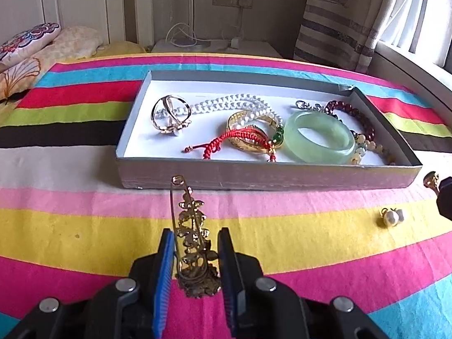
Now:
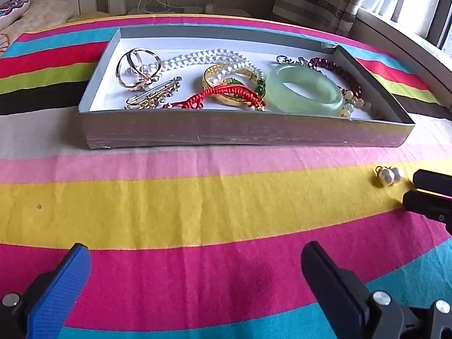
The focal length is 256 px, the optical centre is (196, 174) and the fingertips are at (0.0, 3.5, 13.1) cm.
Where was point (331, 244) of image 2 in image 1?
[332, 281]
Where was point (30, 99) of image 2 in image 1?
[66, 133]
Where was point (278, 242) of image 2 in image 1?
[285, 278]
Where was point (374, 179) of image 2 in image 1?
[379, 220]
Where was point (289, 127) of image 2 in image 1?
[302, 175]
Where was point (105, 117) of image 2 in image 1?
[140, 163]
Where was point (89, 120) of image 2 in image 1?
[125, 164]
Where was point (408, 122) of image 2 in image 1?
[416, 164]
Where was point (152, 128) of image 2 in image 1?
[181, 173]
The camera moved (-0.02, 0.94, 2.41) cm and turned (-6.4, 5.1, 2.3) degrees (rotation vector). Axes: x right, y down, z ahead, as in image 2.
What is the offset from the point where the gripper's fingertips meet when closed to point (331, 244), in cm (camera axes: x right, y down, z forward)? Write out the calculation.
Same point in image 1: (332, 281)
Lens distortion: too large to triangulate
Depth ≈ 13.5 cm
Right of the camera ≈ 8.2 cm
Down from the camera ≈ 4.2 cm
Offset = (right, down, depth) - fingertips = (8.2, 4.2, 13.5) - (0.0, 3.5, 13.1) = (8.2, 0.7, 0.4) cm
If I closed now, would that point be between the fingertips? no
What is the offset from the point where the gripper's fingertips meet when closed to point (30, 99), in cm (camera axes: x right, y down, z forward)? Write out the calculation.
Same point in image 1: (66, 133)
Lens distortion: too large to triangulate
Depth ≈ 20.9 cm
Right of the camera ≈ -16.6 cm
Down from the camera ≈ -7.5 cm
Offset = (right, down, depth) - fingertips = (-16.6, -7.5, 20.9) - (0.0, 3.5, 13.1) = (-16.6, -11.0, 7.8) cm
If I closed now, would that point be between the fingertips? no
